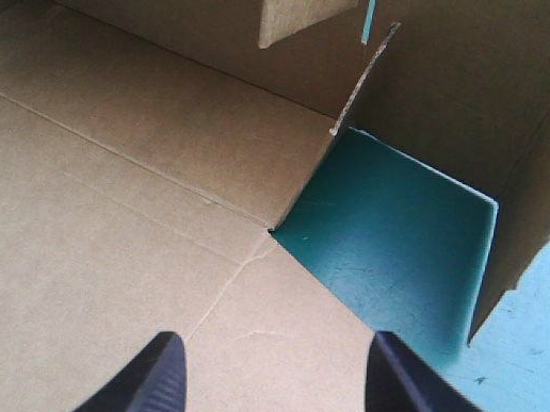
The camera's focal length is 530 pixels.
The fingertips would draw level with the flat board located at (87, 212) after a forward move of 0.182 meters.
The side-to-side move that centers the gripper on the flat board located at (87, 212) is 0.104 meters left.
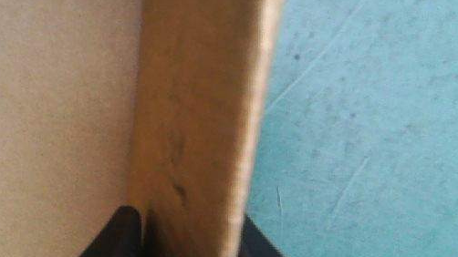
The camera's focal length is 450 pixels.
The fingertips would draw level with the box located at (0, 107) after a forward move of 0.059 meters.
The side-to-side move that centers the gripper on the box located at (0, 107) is 0.067 meters left.
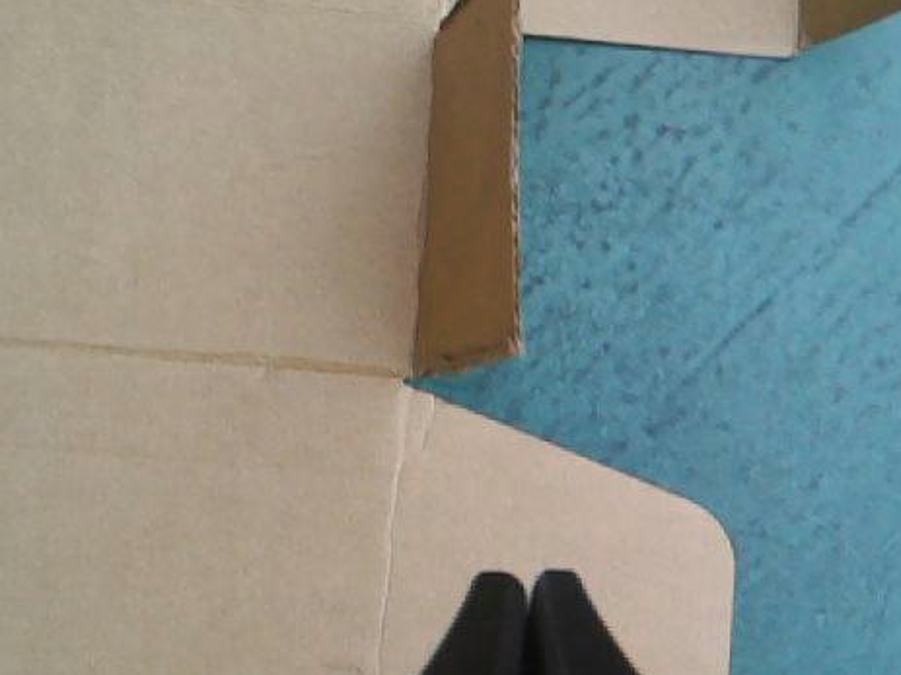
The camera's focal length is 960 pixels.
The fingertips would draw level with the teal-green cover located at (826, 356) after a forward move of 0.161 meters.
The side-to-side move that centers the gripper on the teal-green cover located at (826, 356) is 0.089 meters right.
